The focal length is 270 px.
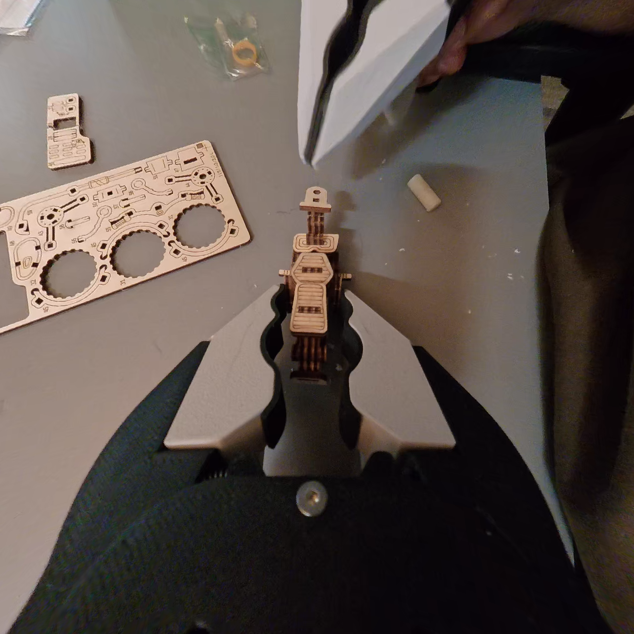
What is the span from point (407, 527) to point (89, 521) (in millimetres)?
59

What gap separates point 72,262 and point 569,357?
288 mm

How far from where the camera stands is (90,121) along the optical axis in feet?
0.652

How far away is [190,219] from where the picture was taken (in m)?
0.177

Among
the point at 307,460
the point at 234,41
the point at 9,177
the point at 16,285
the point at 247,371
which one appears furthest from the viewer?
the point at 234,41

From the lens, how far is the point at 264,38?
22.6 cm

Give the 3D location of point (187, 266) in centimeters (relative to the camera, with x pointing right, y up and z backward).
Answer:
(-8.2, 3.2, -16.8)

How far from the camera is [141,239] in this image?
172 millimetres

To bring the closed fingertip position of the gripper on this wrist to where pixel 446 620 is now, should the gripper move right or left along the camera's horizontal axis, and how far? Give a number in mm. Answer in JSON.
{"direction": "right", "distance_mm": 18}

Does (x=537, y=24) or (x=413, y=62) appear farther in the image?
(x=537, y=24)

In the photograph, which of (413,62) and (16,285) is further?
(16,285)

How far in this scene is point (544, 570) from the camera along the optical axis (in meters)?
0.045

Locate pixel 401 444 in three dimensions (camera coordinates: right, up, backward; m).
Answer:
(0.020, -0.030, -0.064)

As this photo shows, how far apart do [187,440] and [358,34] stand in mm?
165

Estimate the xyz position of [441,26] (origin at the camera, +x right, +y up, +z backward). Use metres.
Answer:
(0.044, 0.101, -0.093)

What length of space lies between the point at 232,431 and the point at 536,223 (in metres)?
0.224

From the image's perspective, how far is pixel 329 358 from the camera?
0.153 metres

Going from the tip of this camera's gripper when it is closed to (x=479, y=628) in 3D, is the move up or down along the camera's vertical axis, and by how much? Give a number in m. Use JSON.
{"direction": "down", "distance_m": 0.058}

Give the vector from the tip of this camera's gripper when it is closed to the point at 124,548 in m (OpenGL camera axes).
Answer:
(-0.032, -0.053, 0.109)

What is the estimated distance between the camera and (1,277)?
0.163 m

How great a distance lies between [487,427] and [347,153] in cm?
19.6

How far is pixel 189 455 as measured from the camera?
0.201 ft

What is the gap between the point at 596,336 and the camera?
12.6 cm

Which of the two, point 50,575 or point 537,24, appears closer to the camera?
point 50,575

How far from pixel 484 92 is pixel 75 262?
0.323 metres

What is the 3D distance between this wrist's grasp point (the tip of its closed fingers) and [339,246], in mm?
41

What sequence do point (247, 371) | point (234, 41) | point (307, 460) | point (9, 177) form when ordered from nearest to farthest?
point (247, 371)
point (307, 460)
point (9, 177)
point (234, 41)
